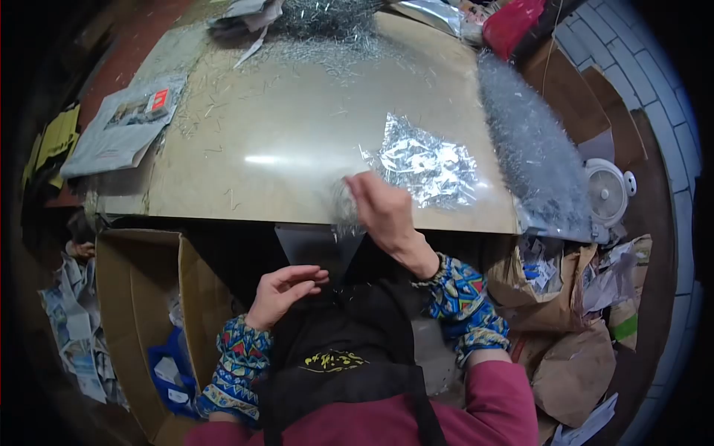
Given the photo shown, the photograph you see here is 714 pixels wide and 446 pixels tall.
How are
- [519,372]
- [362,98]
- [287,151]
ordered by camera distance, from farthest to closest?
[362,98] → [287,151] → [519,372]

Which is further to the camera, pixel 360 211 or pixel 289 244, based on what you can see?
pixel 289 244

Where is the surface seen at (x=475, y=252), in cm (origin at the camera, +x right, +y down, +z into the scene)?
(38.5, 7.8, 68.3)

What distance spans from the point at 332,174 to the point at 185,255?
317 mm

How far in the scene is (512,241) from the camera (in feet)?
1.81

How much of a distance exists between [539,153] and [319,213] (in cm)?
55.1

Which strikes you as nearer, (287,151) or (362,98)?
(287,151)

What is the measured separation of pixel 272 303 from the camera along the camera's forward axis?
0.30 m

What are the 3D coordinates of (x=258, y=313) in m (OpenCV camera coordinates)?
(-0.148, 0.125, 0.301)

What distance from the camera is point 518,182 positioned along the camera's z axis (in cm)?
42.7

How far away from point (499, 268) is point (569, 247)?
0.49 m

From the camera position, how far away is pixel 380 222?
0.28 meters

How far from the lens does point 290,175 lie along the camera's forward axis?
350 millimetres

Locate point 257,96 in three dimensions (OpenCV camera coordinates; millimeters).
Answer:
(-193, -255, 354)

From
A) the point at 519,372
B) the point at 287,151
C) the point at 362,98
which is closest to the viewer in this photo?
the point at 519,372

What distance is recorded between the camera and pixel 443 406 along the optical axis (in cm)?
19.3

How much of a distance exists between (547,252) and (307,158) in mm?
889

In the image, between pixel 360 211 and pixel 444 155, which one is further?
pixel 444 155

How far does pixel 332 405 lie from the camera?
22.5 centimetres

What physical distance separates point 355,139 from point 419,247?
21.5 cm

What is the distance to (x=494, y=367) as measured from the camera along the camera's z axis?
0.21 meters

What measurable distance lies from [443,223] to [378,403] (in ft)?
1.05

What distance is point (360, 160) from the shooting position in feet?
1.24
